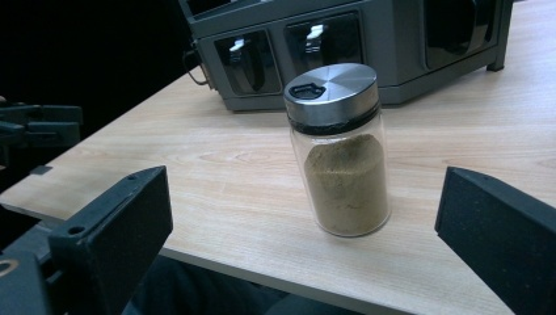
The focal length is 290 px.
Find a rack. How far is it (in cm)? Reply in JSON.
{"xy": [394, 59], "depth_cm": 35.4}
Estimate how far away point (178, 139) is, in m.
0.516
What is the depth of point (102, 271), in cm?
6.3
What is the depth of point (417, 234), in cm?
23.0
